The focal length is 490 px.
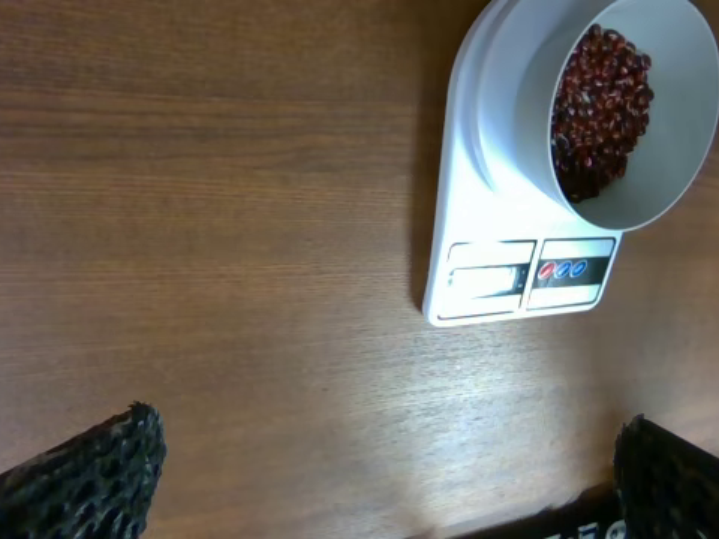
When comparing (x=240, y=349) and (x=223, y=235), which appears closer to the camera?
(x=223, y=235)

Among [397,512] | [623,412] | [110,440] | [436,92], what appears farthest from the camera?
[623,412]

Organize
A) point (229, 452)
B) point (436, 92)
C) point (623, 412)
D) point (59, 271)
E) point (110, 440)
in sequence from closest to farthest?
point (110, 440) → point (59, 271) → point (436, 92) → point (229, 452) → point (623, 412)

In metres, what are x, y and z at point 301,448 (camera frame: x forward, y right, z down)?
(0.334, -0.039, 0.122)

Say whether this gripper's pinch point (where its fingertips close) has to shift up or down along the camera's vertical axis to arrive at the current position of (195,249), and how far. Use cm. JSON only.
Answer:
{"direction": "up", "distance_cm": 4.5}

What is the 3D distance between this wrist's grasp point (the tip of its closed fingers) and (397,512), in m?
0.328

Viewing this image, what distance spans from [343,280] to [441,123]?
0.114 metres

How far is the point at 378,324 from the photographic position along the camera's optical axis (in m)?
0.324

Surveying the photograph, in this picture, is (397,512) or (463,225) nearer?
(463,225)

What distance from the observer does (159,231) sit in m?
0.263

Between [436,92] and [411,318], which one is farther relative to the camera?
[411,318]

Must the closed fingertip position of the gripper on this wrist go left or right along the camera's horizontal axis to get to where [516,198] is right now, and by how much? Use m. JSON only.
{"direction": "right", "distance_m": 0.087}

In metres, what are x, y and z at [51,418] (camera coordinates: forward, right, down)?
(0.274, -0.166, 0.081)

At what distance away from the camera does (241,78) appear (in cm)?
25.4

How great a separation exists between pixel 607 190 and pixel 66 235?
11.89 inches

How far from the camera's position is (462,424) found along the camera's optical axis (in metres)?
0.377

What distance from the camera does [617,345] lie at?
0.411 m

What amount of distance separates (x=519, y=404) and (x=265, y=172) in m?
0.274

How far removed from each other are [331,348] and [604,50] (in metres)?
0.241

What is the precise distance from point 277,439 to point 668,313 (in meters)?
0.358

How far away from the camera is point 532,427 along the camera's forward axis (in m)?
0.405

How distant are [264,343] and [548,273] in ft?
0.656

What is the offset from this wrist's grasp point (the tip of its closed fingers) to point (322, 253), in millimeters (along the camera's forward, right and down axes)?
(201, -28, -43)

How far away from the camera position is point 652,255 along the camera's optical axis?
393mm

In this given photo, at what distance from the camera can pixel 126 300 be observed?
268 mm

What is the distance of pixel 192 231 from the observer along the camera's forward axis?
26.9 centimetres

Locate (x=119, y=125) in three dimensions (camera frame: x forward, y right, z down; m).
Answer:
(0.243, -0.115, -0.070)
